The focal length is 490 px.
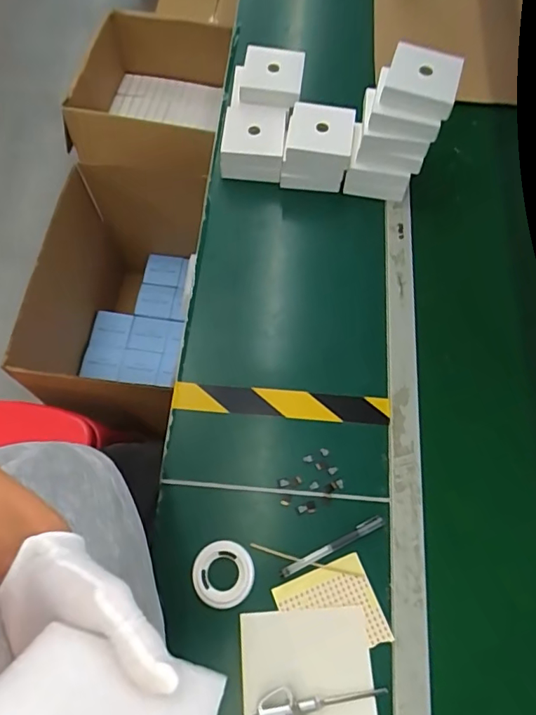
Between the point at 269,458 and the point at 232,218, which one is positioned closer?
the point at 269,458

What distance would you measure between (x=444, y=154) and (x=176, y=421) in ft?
2.269

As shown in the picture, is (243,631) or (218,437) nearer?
(243,631)

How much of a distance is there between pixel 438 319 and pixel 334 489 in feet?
1.727

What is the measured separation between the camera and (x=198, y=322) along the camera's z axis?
0.754 meters

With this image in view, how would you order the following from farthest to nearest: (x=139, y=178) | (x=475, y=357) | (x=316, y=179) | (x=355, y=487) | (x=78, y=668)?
(x=139, y=178), (x=475, y=357), (x=316, y=179), (x=355, y=487), (x=78, y=668)

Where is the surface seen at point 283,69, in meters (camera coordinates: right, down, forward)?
(0.026, -0.488, 0.839)

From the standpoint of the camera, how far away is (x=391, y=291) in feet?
2.515

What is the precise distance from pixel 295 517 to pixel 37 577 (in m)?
0.392

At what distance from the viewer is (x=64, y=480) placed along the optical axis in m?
0.421

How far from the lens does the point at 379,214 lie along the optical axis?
0.831 m

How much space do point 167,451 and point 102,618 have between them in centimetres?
40.4

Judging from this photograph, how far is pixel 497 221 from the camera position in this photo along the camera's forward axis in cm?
95.3

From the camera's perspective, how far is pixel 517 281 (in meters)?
0.970

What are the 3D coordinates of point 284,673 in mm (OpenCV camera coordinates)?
(19, 358, 559)

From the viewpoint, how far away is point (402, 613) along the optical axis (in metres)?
0.591

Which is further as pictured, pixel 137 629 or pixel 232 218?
pixel 232 218

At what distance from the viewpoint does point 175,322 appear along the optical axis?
4.810ft

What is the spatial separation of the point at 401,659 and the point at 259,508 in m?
0.236

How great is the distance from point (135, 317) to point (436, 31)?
1.049 metres

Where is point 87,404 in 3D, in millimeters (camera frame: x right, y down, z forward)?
(-375, 98, 1026)

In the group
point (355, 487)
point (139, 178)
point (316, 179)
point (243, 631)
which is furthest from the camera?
point (139, 178)

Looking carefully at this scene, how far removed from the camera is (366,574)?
60.9cm
